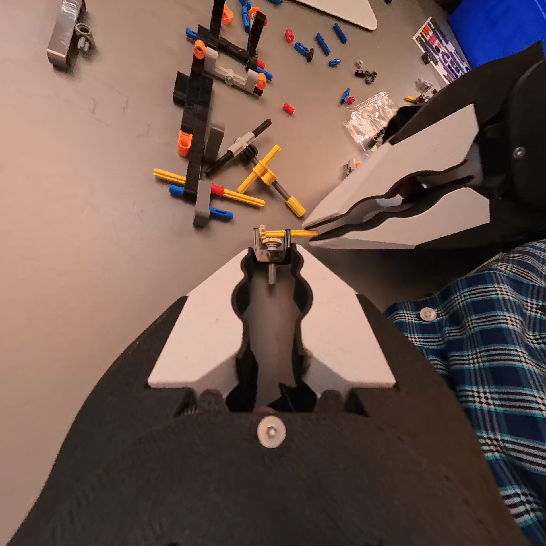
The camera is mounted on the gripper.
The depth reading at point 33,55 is 13 centimetres.
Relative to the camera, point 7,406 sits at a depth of 9 centimetres.
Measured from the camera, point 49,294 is 11 centimetres away.
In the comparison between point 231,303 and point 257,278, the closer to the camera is point 231,303.
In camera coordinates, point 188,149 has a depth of 15 centimetres.
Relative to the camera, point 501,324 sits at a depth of 12 centimetres.
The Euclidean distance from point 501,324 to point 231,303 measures 14 centimetres.
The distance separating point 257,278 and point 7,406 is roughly 13 centimetres.
